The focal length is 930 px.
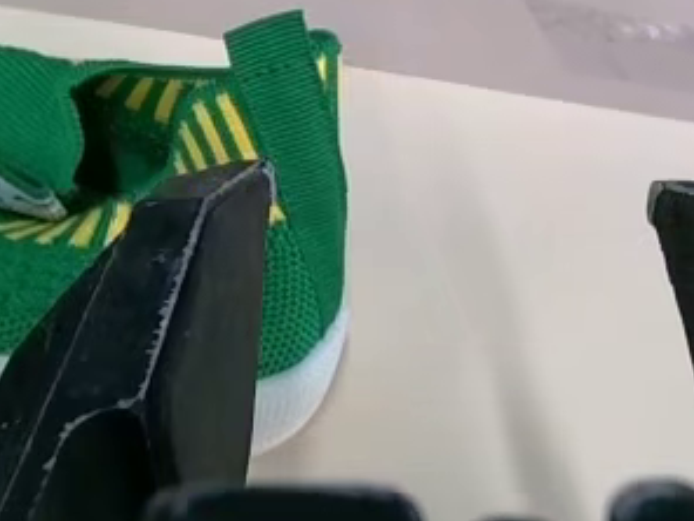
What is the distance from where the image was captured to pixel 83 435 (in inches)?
2.56

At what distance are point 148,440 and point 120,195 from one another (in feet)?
0.339

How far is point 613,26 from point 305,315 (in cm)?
26.2

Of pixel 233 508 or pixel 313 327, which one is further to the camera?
pixel 313 327

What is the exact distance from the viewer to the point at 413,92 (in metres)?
0.267

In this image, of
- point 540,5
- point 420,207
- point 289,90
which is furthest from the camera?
point 540,5

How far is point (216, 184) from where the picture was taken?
0.300ft

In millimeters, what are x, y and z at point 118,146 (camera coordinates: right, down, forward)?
(-40, -20, 165)

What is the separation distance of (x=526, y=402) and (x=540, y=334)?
2.1 cm

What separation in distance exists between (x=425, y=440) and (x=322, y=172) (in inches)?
2.26

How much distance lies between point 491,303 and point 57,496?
0.508 ft

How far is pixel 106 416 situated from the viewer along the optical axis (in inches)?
2.57

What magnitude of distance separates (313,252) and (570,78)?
19.2 cm

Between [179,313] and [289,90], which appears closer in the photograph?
[179,313]

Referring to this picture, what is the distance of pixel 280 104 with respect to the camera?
153 mm

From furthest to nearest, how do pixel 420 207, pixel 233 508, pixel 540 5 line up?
pixel 540 5, pixel 420 207, pixel 233 508

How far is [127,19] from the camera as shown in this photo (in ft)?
0.818

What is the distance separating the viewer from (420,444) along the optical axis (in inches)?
6.98

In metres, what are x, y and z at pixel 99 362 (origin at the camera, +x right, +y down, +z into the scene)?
(-0.018, 0.007, 0.068)

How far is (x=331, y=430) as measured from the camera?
17.3cm

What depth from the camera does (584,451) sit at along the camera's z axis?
18.9 cm

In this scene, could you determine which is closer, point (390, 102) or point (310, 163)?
point (310, 163)

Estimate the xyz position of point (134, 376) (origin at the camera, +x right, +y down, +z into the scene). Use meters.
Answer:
(-0.015, 0.008, 0.067)
